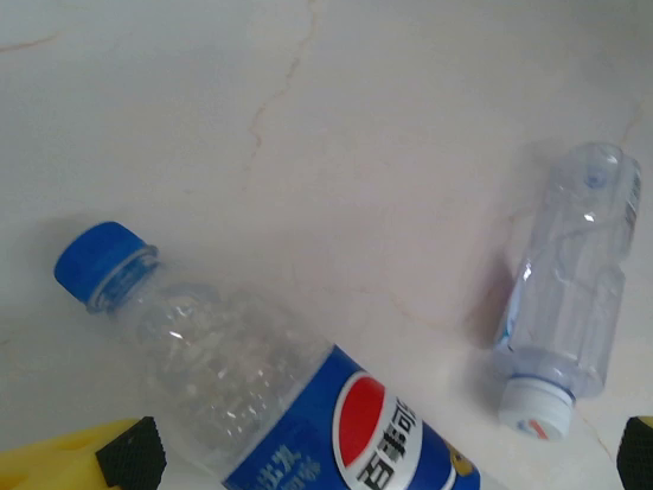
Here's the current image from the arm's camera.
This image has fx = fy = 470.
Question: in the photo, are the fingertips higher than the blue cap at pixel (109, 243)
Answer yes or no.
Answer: no

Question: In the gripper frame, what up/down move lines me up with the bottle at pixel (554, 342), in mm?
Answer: down 56 millimetres

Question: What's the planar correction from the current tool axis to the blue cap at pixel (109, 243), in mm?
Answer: left 97 millimetres and up 9 millimetres

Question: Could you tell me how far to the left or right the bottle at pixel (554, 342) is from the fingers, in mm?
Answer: right 80 millimetres

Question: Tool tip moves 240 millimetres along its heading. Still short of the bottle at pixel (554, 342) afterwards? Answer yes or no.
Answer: no

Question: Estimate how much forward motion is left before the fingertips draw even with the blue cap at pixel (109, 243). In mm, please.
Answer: 80 millimetres

